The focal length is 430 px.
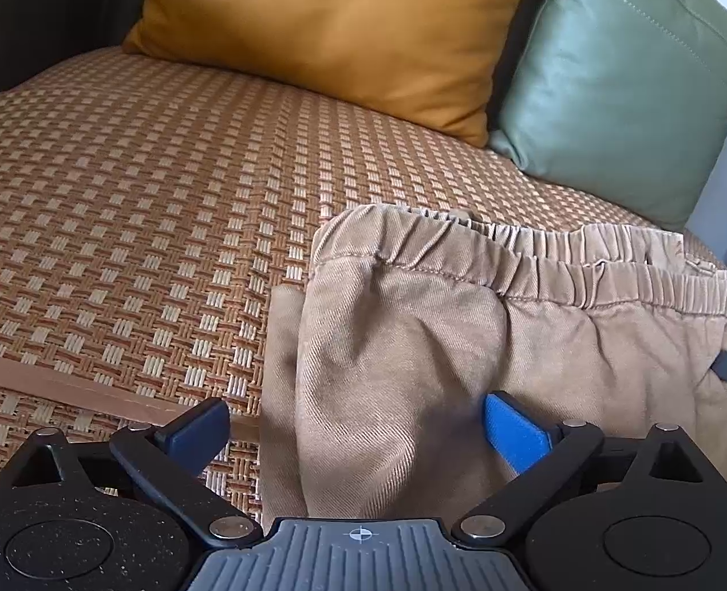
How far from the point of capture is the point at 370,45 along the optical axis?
36.6cm

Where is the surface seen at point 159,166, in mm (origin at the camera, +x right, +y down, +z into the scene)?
(-138, -88, 258)

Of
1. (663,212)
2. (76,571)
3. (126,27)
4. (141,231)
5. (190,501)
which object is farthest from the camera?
(663,212)

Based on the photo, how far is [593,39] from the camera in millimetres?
382

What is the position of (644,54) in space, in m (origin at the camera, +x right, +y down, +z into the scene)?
(0.351, -0.299, 0.380)

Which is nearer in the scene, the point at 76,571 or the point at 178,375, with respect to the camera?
the point at 76,571

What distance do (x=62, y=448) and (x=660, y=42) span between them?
0.642 metres

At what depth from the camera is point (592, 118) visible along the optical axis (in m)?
0.432

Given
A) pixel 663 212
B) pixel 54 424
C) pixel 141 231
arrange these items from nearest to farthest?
pixel 54 424
pixel 141 231
pixel 663 212

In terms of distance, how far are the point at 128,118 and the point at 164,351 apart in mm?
223

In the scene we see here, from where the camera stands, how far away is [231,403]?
0.565 ft

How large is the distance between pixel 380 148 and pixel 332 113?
0.069 m

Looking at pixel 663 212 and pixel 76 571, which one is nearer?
pixel 76 571

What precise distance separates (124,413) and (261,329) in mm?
79

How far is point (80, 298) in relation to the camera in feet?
0.582

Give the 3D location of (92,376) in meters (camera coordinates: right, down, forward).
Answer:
(-0.118, 0.035, 0.157)

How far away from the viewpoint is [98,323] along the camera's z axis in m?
0.173

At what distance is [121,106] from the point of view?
29.3cm

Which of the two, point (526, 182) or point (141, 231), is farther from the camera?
point (526, 182)

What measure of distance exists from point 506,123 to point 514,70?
71mm

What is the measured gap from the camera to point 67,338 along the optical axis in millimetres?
162

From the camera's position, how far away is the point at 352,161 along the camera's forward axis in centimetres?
34.2

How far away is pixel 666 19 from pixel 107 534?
652mm
